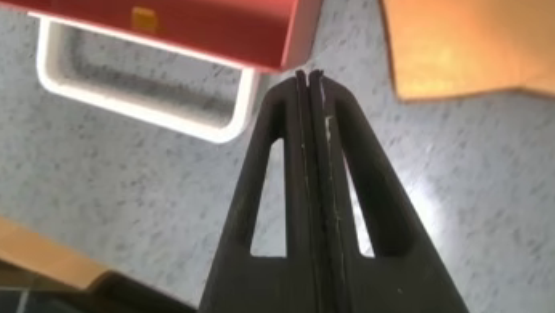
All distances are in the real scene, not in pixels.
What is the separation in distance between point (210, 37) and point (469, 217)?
0.632 ft

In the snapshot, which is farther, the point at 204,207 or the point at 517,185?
the point at 204,207

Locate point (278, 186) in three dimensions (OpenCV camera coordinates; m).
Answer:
(0.000, 0.019, 0.340)

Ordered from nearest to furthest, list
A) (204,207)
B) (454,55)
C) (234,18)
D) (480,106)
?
(454,55) < (480,106) < (234,18) < (204,207)

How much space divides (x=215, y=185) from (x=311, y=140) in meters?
0.262

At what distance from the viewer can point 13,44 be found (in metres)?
0.378

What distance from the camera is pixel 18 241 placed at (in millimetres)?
1222

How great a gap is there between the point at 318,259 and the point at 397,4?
0.755 ft

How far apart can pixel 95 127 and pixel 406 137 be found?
0.216 m

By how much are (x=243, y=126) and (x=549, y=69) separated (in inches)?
6.49

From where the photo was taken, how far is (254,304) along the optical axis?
71 mm

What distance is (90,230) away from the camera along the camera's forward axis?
1.278ft

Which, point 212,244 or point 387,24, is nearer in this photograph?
point 387,24

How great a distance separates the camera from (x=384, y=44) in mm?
304

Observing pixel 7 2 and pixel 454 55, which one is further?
pixel 7 2

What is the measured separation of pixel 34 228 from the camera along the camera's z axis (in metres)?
0.404

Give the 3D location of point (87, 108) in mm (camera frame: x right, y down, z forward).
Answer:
(-137, -35, 370)

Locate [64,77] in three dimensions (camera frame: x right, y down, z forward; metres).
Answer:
(-0.144, -0.053, 0.345)

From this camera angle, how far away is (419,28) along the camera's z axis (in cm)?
27.7

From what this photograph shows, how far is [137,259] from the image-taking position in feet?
1.253

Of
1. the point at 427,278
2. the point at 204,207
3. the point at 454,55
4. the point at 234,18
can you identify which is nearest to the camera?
the point at 427,278

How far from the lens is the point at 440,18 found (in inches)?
10.72

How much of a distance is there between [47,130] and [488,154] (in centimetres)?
30.4
